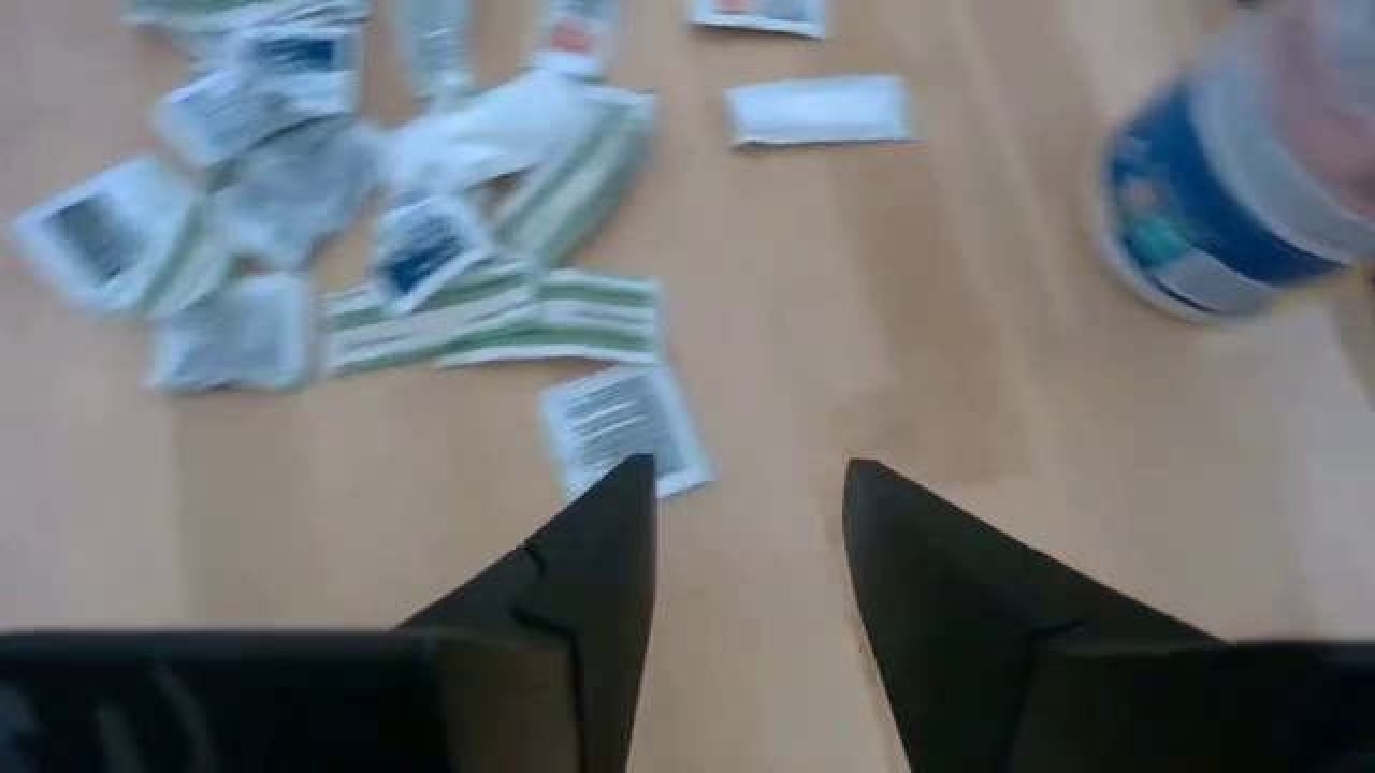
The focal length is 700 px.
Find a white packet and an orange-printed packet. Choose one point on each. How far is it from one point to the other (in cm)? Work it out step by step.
White packet: at (847, 108), depth ~ 31.6 cm
Orange-printed packet: at (574, 44), depth ~ 30.9 cm
Offset across the image ~ 12.5 cm
Depth offset = 31.6 - 30.9 = 0.7 cm
Total distance = sqrt(offset across the image**2 + depth offset**2) = sqrt(12.5**2 + 0.7**2) = 12.5 cm
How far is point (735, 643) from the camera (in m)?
0.259
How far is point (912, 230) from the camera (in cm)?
30.6
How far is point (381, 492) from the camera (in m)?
0.259
